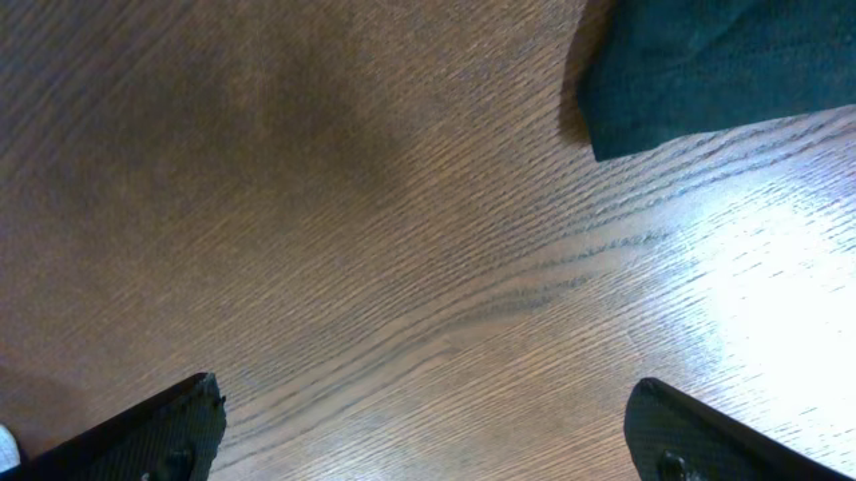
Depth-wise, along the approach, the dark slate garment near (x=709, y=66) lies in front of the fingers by 0.080 meters.
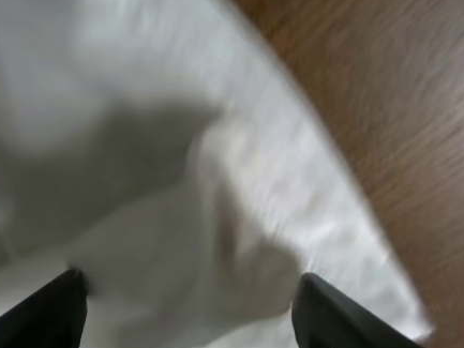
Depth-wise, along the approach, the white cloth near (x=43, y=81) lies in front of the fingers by 0.028 meters.
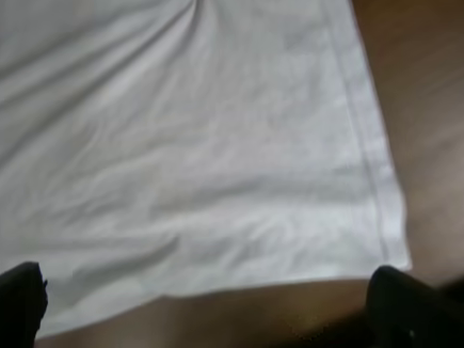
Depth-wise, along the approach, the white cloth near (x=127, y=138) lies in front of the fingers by 0.228 meters.
